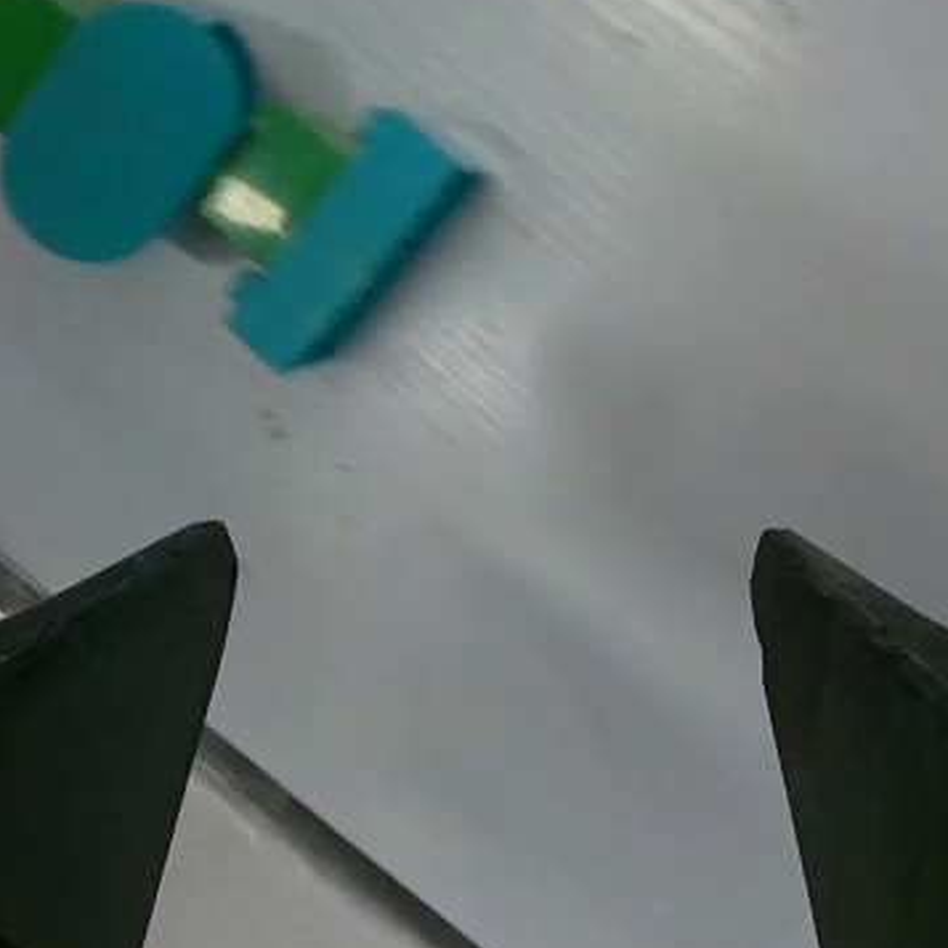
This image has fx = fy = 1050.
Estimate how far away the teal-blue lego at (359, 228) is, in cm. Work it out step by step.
Real size ≈ 6.1 cm
Opposite edges: (258, 353), (431, 141)
Apparent size = √((431 − 258)² + (353 − 141)²) = 274 px
Distance = focal length × real size ÷ apparent size = 1050 × 6.1 ÷ 274 = 23.4 cm
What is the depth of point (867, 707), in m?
0.099
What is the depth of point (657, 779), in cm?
26.8
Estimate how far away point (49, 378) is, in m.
0.283
